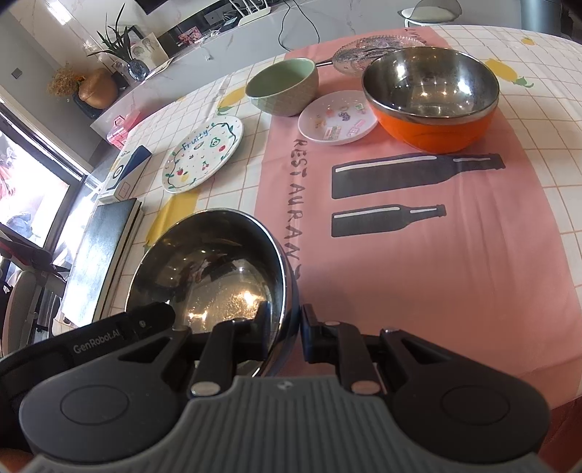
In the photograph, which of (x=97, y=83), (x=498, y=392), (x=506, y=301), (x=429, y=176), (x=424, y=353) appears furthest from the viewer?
(x=97, y=83)

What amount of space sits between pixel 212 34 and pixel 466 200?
5.459ft

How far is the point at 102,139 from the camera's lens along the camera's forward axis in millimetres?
1913

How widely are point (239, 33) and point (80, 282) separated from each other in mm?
1416

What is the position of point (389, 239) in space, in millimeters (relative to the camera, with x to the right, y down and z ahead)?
(80, -5, 205)

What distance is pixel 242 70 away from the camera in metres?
0.468

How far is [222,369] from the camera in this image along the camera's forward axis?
0.211ft

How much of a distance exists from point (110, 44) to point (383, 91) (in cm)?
198.5

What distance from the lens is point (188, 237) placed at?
0.592ft

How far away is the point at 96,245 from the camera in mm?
352

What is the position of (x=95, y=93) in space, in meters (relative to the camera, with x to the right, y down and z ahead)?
(-1.423, -1.126, 1.410)

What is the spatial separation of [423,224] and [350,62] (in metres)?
0.286

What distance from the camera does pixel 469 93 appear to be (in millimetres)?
178

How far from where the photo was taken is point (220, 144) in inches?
13.81

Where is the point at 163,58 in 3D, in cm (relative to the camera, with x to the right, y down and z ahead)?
(-82.2, -124.4, 136.5)

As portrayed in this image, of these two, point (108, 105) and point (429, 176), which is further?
point (108, 105)

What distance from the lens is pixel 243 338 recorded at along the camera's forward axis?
8.9 centimetres

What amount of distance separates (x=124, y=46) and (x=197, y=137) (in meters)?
1.693

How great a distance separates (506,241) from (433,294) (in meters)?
0.077

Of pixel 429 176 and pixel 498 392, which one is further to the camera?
pixel 429 176

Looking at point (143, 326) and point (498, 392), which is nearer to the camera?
point (498, 392)

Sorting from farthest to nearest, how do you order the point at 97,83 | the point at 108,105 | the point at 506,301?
the point at 108,105 → the point at 97,83 → the point at 506,301

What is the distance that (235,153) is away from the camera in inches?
13.22
